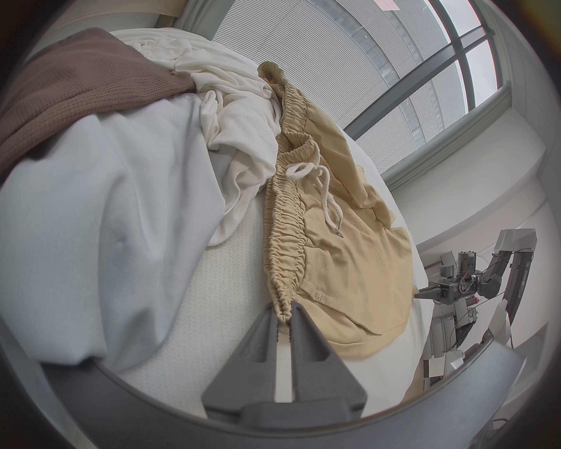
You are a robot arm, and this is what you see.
- Which of these two is further from the camera: point (360, 276), point (264, 219)?
- point (360, 276)
- Point (313, 211) nearer to the lens than point (245, 328)?
- no
- Point (323, 224) or point (241, 140), farther from camera?
- Point (323, 224) is the more distant one.
- Quick one: depth of point (196, 280)?
- Roughly 77 millimeters from the viewpoint.
- For the log: distance between point (245, 328) and point (264, 219)?
- Roughly 77 millimeters.
